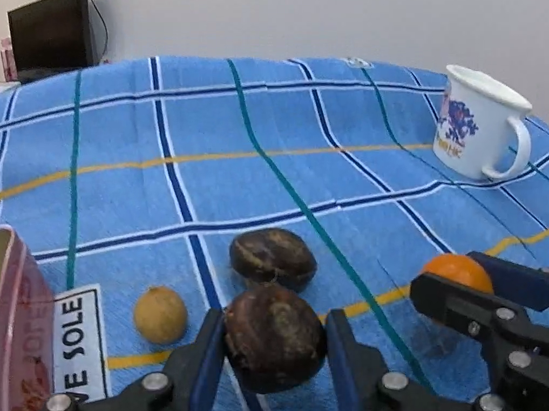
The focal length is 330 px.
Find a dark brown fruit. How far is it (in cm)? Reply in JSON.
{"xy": [275, 338], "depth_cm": 10.3}
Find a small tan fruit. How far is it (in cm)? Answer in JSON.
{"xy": [159, 314], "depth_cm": 13.5}
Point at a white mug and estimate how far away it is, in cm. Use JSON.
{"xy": [482, 123], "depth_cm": 24.9}
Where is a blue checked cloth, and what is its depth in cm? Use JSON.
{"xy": [263, 125], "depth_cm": 29.0}
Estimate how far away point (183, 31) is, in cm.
118.1
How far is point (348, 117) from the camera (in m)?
0.315
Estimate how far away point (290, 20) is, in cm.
104.0
